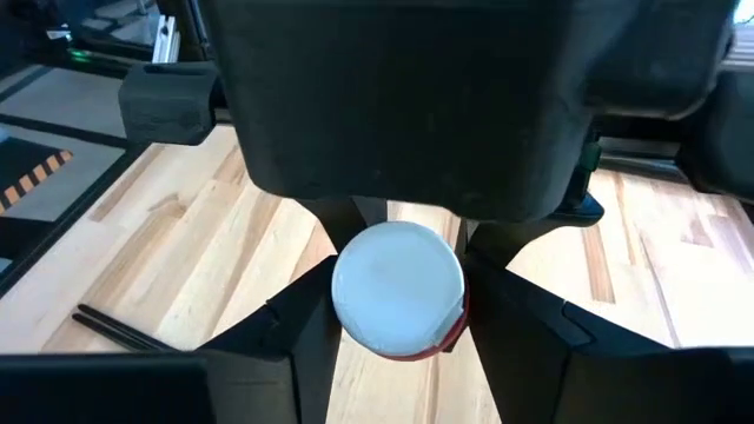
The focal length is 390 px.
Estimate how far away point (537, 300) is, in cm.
7.4
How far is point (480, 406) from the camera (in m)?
0.295
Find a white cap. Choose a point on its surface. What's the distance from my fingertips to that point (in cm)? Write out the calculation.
Where the fingertips would meet: pixel (412, 274), depth ~ 10.9 cm
White cap: pixel (398, 275), depth ~ 8.1 cm
Ahead = object depth - fingertip depth = 8.1 - 10.9 = -2.8 cm
Right of the fingertips ~ -0.5 cm
Down from the fingertips ~ -0.5 cm
Straight-line distance = sqrt(ahead**2 + right**2 + down**2) = sqrt((-2.8)**2 + (-0.5)**2 + (-0.5)**2) = 2.9 cm
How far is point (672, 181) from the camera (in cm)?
48.3
